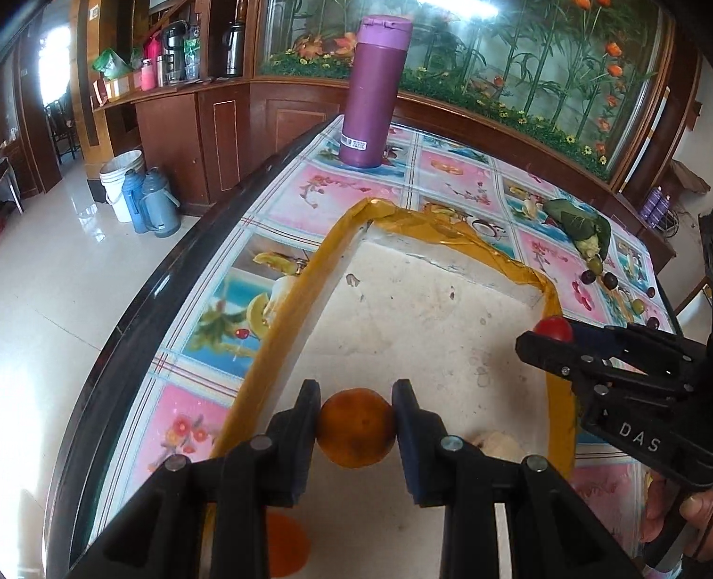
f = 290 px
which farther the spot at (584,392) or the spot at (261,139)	The spot at (261,139).
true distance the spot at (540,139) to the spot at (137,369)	58.3 inches.
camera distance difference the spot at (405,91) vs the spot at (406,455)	36.1 inches.
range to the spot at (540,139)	38.7 inches.
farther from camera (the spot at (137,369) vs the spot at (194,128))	The spot at (194,128).
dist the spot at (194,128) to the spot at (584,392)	57.6 inches.
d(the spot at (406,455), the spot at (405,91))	50.7 inches.
